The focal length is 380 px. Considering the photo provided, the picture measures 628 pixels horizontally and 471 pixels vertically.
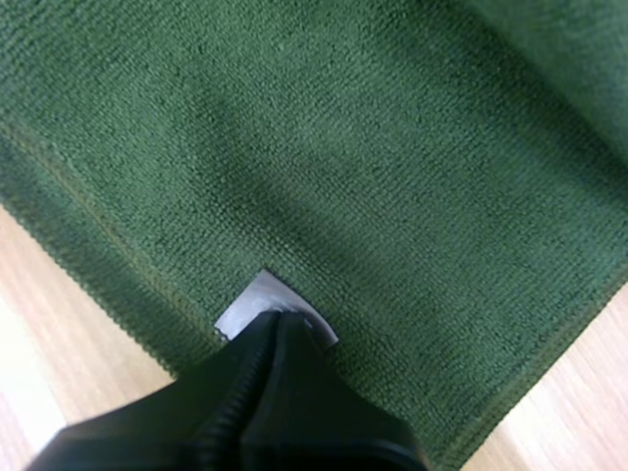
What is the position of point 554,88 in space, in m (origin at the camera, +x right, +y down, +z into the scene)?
(0.081, -0.050, 0.131)

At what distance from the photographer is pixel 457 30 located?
5.18 inches

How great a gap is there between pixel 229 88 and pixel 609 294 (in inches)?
5.70

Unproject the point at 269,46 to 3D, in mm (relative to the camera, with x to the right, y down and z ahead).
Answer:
(-18, -64, 130)

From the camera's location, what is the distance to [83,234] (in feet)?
0.41

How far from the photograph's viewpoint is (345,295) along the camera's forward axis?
12.5cm

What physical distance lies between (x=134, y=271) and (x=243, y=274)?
0.119 ft

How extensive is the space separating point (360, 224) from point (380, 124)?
0.04 m

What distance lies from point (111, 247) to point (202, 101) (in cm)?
5.7

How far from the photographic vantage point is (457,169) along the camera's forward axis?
129mm

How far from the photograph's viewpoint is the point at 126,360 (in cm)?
11.9

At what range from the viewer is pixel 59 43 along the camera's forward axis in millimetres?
128

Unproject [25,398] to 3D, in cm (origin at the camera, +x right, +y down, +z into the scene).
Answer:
(-9.0, 5.1, 11.5)

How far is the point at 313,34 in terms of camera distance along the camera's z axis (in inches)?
5.15

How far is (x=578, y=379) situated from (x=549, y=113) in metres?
0.09

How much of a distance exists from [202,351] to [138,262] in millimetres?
36

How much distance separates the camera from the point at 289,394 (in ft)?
0.23

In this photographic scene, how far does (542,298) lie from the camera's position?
126 millimetres
